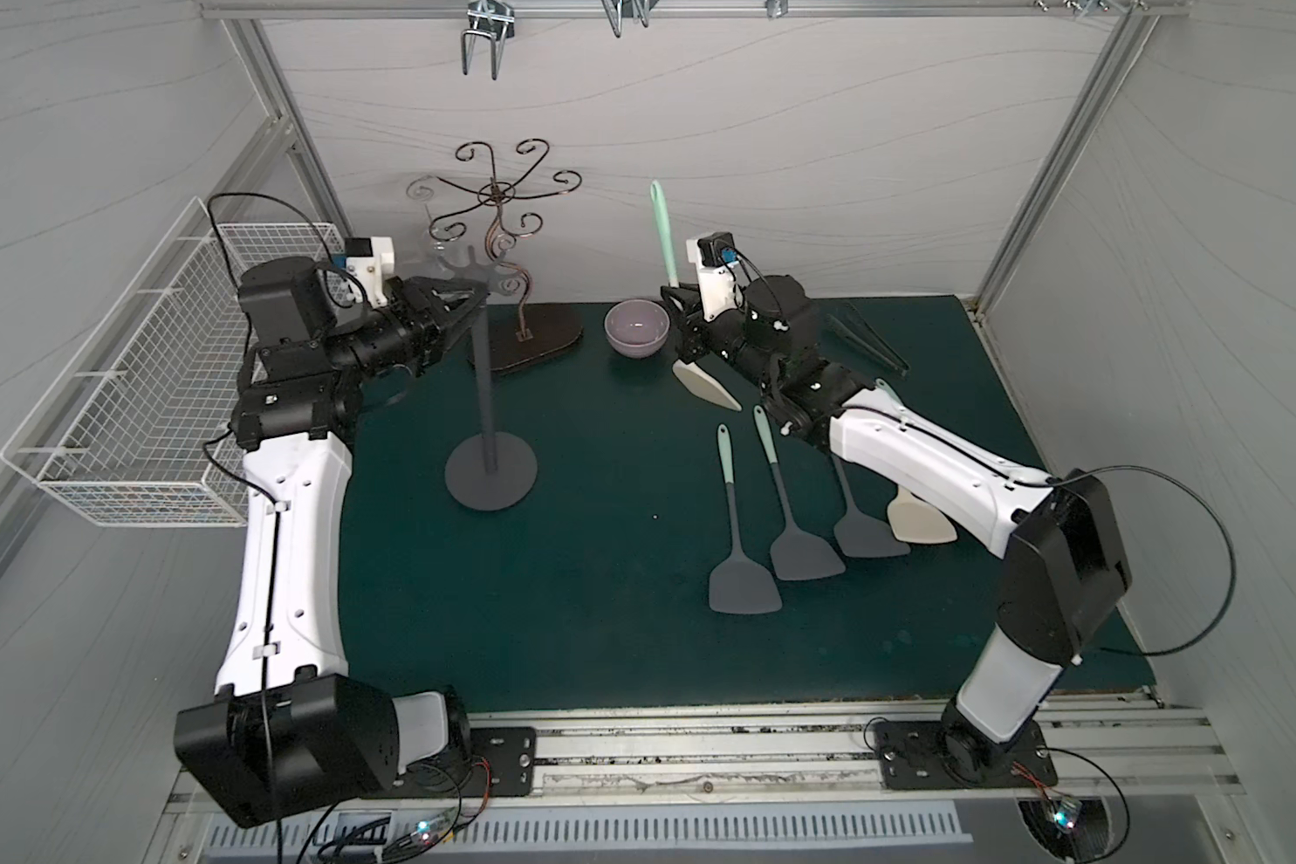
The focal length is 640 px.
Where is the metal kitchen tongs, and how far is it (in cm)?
(902, 366), 114.3 cm
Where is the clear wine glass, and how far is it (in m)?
(421, 188), 0.937 m
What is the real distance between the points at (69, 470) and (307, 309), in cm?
28.2
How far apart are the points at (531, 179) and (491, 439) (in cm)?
39.1
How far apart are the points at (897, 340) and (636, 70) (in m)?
0.652
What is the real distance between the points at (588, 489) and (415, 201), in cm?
49.6
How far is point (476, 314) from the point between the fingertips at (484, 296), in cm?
2.2
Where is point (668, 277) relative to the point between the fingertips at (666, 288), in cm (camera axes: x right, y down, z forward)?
0.3, -1.0, -2.2
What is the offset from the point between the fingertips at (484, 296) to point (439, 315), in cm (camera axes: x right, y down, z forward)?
-2.4, 2.6, -7.3
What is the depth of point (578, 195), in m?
0.910
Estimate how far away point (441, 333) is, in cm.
61.4
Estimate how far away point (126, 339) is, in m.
0.644
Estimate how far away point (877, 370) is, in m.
1.166
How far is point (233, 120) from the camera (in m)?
0.850
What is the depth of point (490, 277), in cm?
69.9
